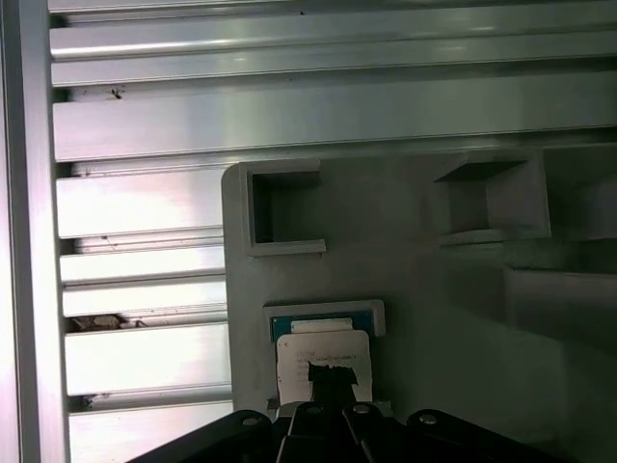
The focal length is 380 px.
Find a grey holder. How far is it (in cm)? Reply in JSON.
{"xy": [489, 192], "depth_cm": 19.1}
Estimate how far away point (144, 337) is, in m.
0.19
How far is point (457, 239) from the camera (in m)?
0.18
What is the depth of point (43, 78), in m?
0.20
